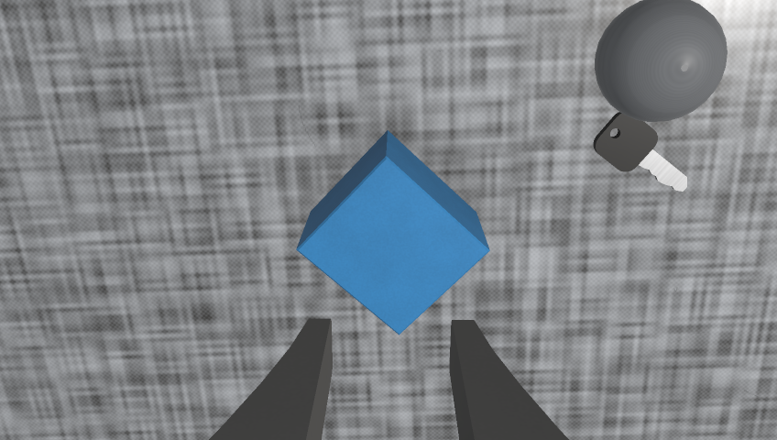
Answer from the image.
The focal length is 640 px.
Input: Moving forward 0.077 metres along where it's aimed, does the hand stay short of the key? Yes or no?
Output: Yes
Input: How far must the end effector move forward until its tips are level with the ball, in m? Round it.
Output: 0.09 metres
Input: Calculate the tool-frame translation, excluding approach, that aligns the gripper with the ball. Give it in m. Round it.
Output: 0.09 metres to the right and 0.05 metres up
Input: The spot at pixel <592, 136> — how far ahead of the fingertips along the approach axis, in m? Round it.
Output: 0.13 metres
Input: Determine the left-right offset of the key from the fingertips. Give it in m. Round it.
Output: 0.10 metres to the right
